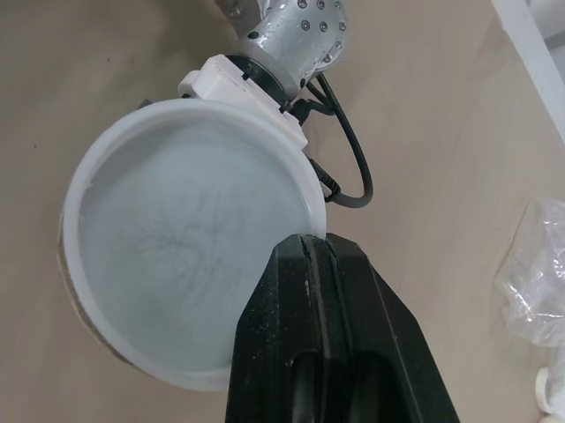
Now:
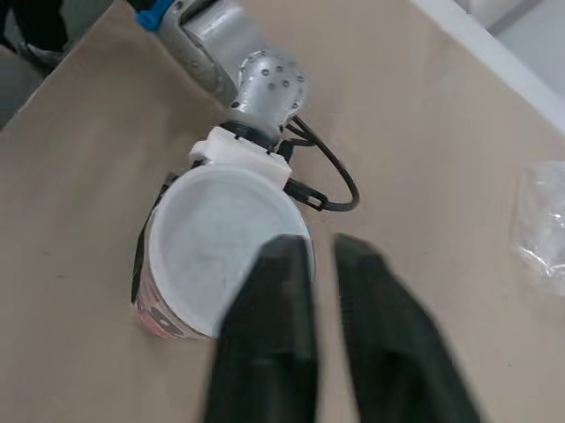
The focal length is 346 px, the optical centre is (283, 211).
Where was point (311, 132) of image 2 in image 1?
[333, 98]
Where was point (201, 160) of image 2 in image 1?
[192, 94]
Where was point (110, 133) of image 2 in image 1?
[83, 29]
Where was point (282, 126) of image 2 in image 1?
[304, 80]
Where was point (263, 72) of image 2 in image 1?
[299, 3]
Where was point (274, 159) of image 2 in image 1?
[286, 120]
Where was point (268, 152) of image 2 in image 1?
[281, 110]
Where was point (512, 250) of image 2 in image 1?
[499, 284]
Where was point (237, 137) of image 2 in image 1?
[245, 76]
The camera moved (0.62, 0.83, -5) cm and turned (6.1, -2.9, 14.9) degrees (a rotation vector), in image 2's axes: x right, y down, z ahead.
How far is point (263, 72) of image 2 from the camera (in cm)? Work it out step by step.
Match in image 1: (299, 3)
Lens distortion: small
With the camera's turn undone = (299, 3) rotated by (-6.1, 2.9, -14.9) degrees = (269, 50)
Shift in y = 50 - 72 = -22 px
Pixels from centre = 50 - 211 = -161 px
Depth = (focal length · move down - pixels from centre · move ahead) / shift = (346 · 0.83 - (-161) · (-5)) / (-22) = (287.18 - 805) / (-22) = -517.82 / (-22) = 23.5 cm
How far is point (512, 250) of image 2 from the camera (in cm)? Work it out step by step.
Match in image 1: (499, 284)
Lens distortion: small
With the camera's turn undone = (499, 284) rotated by (-6.1, 2.9, -14.9) degrees = (546, 262)
Shift in x = 546 - 512 = 34 px
Pixels from centre = 546 - 283 = 263 px
Depth = (focal length · move right - pixels from centre · move ahead) / shift = (346 · 0.62 - 263 · (-5)) / 34 = (214.52 - (-1315)) / 34 = 1529.52 / 34 = 45.0 cm
